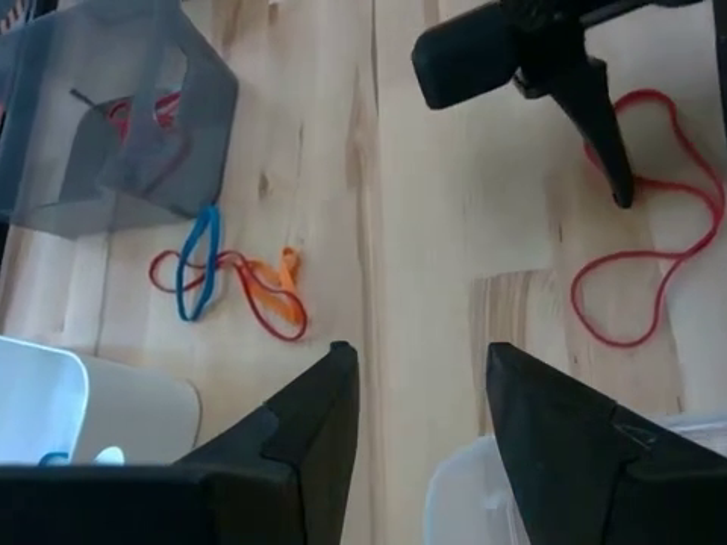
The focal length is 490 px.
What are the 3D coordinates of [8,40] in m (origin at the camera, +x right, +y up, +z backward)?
(-0.263, 0.172, -0.371)

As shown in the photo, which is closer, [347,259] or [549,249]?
[549,249]

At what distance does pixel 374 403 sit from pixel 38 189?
0.349 metres

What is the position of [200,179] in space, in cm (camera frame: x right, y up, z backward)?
(-10.6, 6.1, -32.4)

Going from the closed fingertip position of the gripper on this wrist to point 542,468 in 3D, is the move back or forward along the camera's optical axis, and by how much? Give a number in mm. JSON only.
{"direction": "back", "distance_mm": 33}

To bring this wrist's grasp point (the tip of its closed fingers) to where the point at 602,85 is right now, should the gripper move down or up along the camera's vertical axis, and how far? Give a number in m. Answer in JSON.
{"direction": "up", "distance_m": 0.092}

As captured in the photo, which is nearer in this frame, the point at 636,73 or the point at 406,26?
the point at 636,73

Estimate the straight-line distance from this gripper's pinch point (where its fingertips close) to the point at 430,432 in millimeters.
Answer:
139

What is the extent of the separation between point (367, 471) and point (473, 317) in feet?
0.306

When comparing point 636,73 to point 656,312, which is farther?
point 636,73

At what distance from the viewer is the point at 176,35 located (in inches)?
12.09

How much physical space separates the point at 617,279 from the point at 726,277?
0.042 metres

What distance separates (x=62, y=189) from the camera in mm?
422

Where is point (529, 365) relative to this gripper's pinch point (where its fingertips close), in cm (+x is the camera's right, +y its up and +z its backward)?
(1.7, 0.3, 1.9)

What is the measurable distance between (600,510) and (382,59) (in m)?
0.301

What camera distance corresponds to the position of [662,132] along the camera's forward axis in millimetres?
225

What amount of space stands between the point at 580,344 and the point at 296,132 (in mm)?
219

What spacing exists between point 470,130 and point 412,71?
0.060 meters

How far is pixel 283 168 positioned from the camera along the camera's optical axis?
323mm

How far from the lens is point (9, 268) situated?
1.403ft

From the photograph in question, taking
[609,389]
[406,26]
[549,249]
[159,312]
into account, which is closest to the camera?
[609,389]

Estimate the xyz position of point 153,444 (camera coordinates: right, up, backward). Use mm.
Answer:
(-111, -91, -262)

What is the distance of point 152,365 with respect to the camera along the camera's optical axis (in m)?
0.325

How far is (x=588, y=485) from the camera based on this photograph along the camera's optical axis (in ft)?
0.207

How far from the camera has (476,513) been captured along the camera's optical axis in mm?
216

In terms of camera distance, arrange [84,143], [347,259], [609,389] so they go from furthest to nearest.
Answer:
[84,143] → [347,259] → [609,389]

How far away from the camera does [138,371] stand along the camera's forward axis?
27.3 cm
